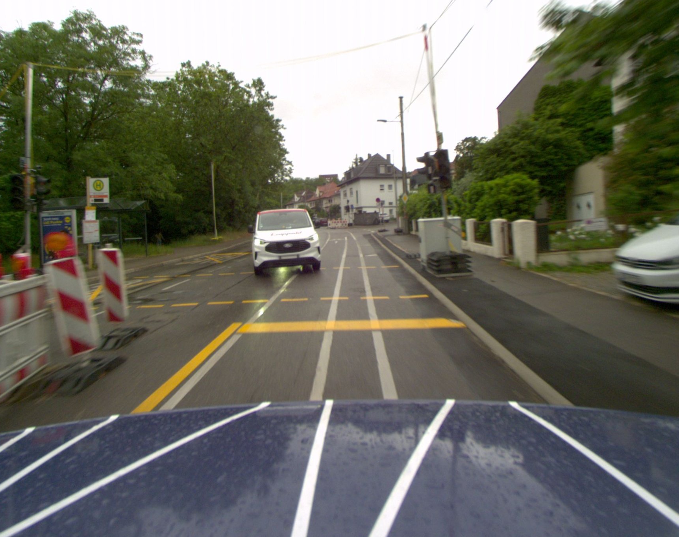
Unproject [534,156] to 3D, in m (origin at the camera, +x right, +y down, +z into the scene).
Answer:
(8.56, -4.92, 15.40)

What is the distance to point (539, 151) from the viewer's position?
1544cm

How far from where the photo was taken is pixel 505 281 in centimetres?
845

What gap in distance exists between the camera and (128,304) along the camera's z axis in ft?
16.1

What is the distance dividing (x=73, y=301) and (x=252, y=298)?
14.2ft

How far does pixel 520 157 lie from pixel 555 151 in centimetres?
139

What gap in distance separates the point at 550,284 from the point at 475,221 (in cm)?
492

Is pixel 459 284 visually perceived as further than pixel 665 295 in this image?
Yes

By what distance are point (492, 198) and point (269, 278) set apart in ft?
23.9

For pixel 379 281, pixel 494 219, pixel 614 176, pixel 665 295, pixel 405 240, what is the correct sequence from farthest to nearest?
pixel 405 240 > pixel 614 176 > pixel 494 219 > pixel 379 281 > pixel 665 295

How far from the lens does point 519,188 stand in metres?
9.87

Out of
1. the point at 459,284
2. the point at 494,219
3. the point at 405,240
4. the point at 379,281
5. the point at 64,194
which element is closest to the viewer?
the point at 459,284

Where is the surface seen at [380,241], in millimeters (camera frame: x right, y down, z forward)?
(2484, -1680, 21856)

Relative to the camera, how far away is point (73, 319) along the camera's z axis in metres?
3.77

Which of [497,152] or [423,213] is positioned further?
[423,213]

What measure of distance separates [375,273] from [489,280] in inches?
128

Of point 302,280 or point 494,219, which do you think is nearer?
point 302,280

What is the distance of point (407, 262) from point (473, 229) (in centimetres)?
255

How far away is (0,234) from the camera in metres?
14.5

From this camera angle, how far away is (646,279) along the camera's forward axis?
16.6 feet

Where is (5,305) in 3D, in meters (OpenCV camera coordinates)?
(-3.49, 0.38, 3.74)

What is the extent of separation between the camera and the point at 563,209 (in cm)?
2264

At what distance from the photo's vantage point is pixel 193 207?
1241 inches
